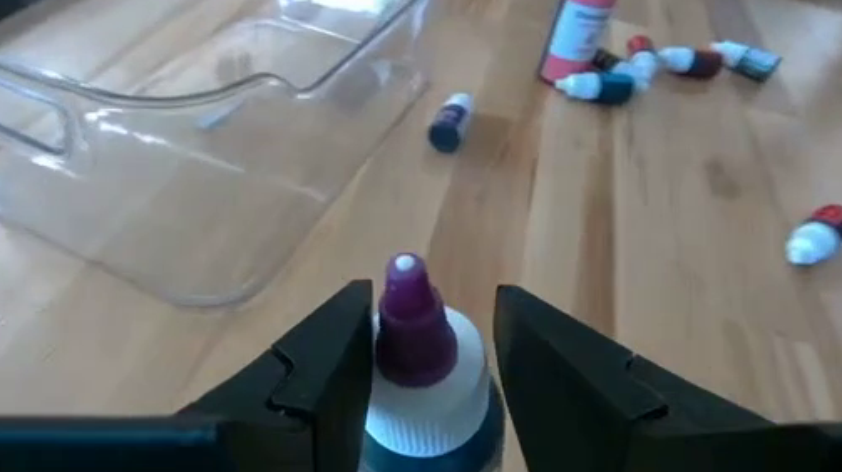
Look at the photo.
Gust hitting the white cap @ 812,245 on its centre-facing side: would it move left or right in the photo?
Right.
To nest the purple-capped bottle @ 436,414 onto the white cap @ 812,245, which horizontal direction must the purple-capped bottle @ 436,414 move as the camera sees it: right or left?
Right.
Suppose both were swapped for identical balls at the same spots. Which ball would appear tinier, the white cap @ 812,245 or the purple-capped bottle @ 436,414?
The white cap.
